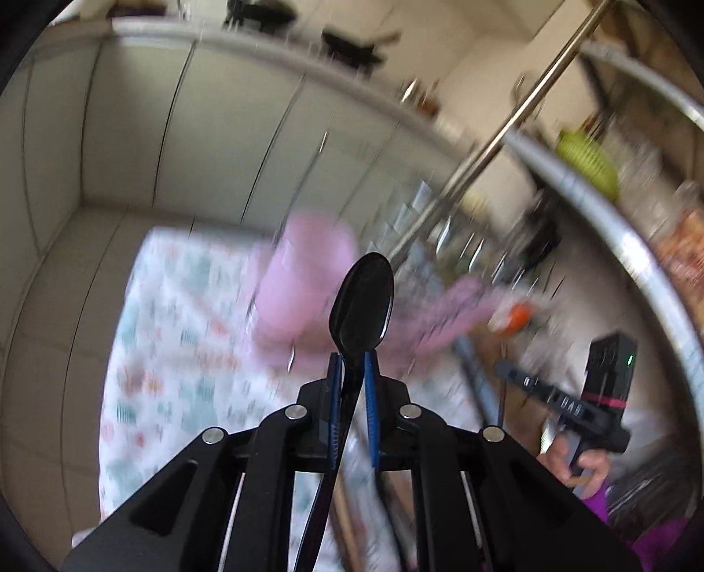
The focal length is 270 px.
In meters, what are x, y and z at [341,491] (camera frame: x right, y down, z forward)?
(-0.011, 0.206, 0.223)

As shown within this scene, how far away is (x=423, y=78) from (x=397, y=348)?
154.1cm

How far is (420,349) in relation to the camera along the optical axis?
0.342m

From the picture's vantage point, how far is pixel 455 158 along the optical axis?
3.363ft

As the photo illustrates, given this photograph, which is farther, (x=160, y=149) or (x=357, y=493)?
(x=160, y=149)

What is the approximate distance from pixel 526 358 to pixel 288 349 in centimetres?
45.4

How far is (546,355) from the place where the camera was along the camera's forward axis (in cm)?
42.9

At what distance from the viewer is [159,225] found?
861 millimetres

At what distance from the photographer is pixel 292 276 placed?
0.605ft

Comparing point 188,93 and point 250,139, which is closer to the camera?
point 188,93

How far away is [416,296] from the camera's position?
517 mm

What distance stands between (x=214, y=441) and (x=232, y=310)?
0.259 meters

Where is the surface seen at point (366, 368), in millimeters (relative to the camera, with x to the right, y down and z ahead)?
(6, 32, 109)

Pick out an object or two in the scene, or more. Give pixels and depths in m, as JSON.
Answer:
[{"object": "black spoon", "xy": [362, 303], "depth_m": 0.130}, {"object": "pink cup", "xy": [308, 273], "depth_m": 0.181}, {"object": "flowered cloth", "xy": [176, 352], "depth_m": 0.230}]

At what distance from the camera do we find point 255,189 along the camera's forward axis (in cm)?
93.6

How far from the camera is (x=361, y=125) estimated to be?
840 millimetres

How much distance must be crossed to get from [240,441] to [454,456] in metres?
0.063

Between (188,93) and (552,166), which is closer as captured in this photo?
(552,166)
